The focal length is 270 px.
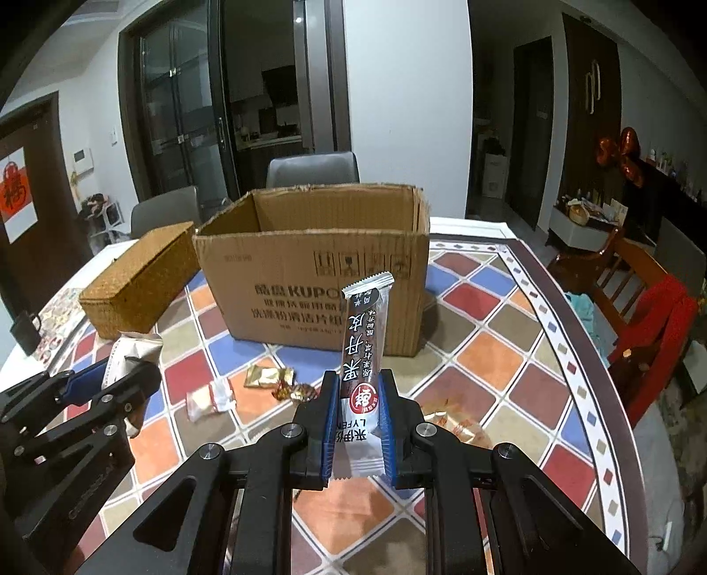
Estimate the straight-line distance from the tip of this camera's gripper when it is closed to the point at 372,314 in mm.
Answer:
33

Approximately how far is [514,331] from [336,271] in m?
0.249

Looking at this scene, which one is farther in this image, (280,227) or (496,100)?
(496,100)

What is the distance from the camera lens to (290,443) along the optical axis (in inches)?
2.87

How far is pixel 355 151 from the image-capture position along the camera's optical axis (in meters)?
1.191

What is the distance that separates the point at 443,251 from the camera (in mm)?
491

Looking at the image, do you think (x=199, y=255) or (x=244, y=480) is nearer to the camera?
(x=244, y=480)

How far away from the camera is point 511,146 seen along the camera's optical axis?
2534mm

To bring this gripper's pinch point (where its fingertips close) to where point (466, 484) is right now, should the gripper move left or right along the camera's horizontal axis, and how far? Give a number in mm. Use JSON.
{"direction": "right", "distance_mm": 26}

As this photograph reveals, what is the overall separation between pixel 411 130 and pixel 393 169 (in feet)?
0.735

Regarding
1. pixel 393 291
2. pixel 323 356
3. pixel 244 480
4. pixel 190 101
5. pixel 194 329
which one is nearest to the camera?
pixel 244 480

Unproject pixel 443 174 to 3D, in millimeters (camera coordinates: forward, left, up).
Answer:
(1217, -435, 659)

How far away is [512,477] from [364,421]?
63 mm

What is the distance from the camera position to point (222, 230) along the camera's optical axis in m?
0.289

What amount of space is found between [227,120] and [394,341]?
161.9cm

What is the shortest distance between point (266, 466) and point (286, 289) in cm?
20.8

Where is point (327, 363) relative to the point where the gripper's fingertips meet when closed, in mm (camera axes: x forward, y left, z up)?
(172, 35, -30)

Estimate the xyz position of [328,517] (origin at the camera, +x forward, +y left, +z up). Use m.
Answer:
(0.171, 0.024, -0.172)

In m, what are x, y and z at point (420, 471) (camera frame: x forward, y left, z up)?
(0.065, -0.018, -0.047)

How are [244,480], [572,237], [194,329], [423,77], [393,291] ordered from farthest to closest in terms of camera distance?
[572,237], [423,77], [194,329], [393,291], [244,480]

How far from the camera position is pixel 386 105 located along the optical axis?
102.5cm

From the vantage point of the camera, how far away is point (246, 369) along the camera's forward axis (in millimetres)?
296

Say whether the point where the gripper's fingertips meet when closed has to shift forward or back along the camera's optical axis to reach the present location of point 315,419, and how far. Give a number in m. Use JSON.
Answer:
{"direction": "back", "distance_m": 0.041}

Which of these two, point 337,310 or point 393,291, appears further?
point 337,310

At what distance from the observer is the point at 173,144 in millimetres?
1259

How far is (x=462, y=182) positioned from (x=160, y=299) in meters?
1.370

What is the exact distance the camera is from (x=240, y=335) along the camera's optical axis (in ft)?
1.052
